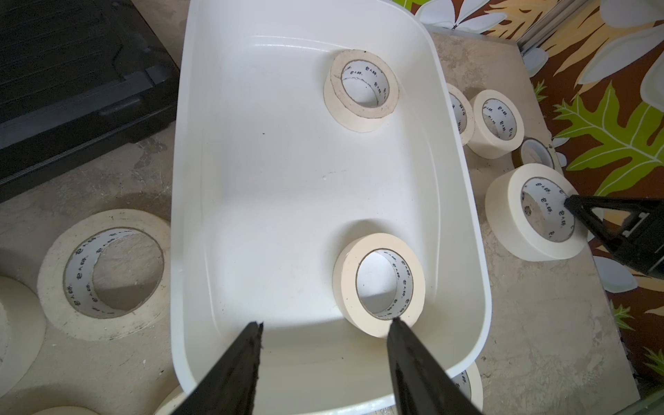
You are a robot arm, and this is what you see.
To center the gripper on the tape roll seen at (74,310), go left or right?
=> Left!
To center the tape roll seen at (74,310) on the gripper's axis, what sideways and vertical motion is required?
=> It's 0.23 meters left and 0.09 meters down.
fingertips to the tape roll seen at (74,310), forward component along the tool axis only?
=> 0.08 meters in the pointing direction.
